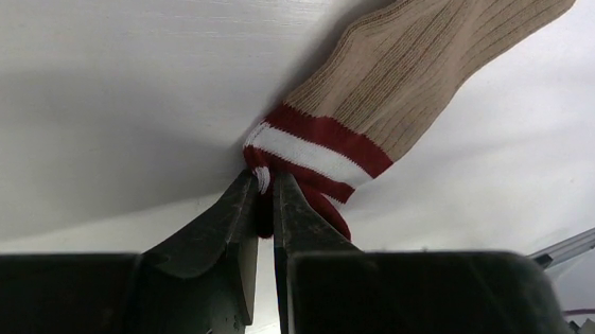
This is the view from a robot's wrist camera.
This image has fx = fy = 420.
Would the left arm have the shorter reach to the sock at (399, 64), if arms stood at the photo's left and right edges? No
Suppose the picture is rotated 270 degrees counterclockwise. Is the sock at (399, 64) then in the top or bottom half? Bottom
